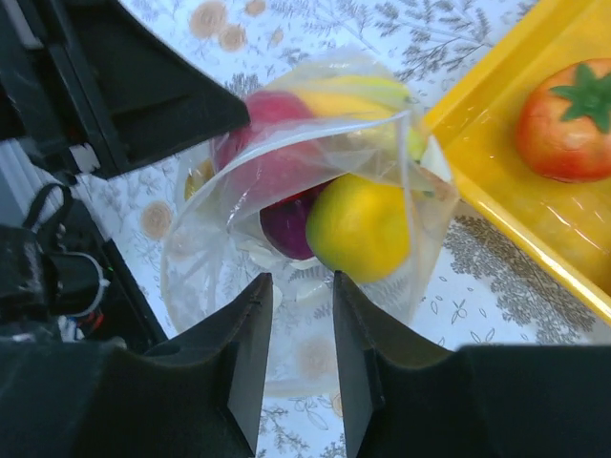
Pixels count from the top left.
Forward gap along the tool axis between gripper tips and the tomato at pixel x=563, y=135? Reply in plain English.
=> The tomato at pixel x=563, y=135: 4.3 inches.
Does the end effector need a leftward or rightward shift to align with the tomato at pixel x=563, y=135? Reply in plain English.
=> That's right.
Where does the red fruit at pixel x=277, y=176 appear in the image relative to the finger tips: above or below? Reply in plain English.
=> The red fruit at pixel x=277, y=176 appears above the finger tips in the image.
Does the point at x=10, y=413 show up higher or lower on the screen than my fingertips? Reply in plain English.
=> In the picture, the point at x=10, y=413 appears lower than the fingertips.
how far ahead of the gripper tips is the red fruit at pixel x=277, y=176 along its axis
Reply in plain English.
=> Estimated 2.3 inches.
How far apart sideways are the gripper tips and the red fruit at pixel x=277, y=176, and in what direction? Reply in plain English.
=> Best guess: 0.5 inches left.
